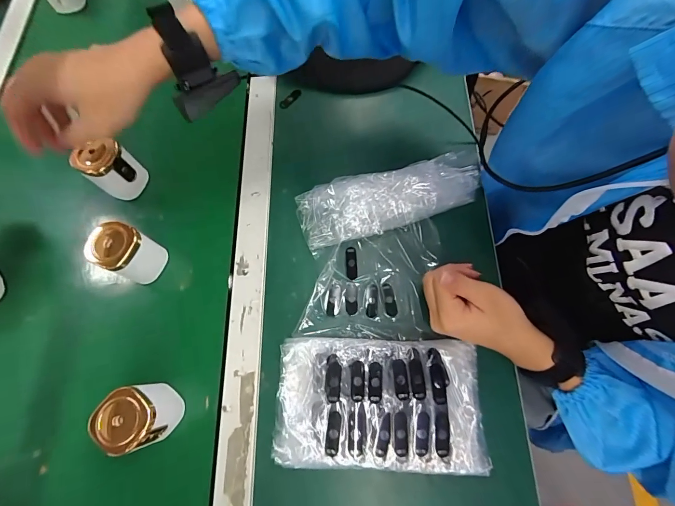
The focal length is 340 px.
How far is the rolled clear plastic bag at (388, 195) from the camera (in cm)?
43.6
